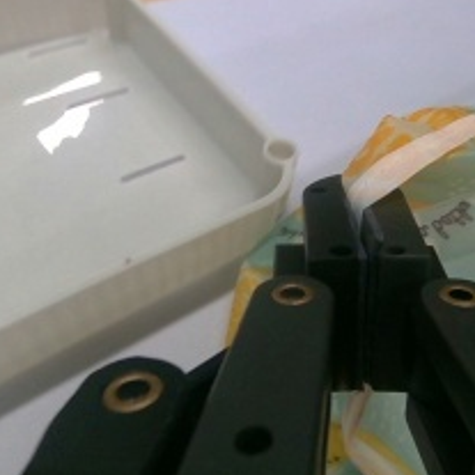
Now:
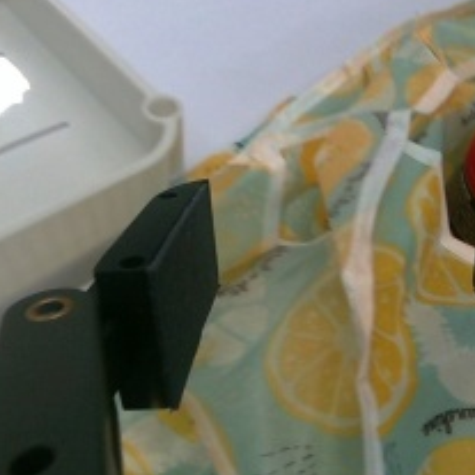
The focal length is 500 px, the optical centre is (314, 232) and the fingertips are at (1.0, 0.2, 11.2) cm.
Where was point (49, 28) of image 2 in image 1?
[173, 71]
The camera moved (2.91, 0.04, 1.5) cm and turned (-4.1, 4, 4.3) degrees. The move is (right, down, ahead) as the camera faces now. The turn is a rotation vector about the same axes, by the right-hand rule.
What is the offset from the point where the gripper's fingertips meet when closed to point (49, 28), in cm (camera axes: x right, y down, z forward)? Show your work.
Match in image 1: (173, 71)
Lens distortion: small
Without the rotation = (173, 71) rotated by (4.1, -4, -4.3) degrees = (117, 39)
Disparity in x = 117 - 49 = 68 px
Pixels from centre = 117 - 314 = -197 px
Depth = (focal length * move right - pixels from centre * move ahead) / disparity = (500 * 2.91 - (-197) * 1.5) / 68 = (1455 - (-295.5)) / 68 = 1750.5 / 68 = 25.7 cm
Right of the camera: about -13.8 cm
Down from the camera: about -10.6 cm
Offset = (right, down, depth) - fingertips = (-13.8, -10.6, 25.7) - (1.0, 0.2, 11.2) = (-14.8, -10.8, 14.5) cm
Is that point where the fingertips would close? no
